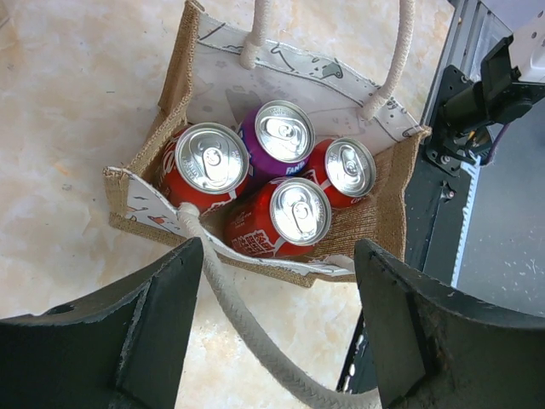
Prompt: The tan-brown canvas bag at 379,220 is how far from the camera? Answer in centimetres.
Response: 26.8 cm

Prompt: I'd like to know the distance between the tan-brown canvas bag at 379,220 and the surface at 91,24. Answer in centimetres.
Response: 34.4 cm

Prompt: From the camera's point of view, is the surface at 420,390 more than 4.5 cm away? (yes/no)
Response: yes

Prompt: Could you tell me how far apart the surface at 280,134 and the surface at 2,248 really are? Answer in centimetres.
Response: 24.6 cm

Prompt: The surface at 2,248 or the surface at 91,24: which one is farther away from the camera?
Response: the surface at 91,24

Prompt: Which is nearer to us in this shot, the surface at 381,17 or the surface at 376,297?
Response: the surface at 376,297

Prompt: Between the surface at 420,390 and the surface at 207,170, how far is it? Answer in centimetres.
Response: 18.8 cm

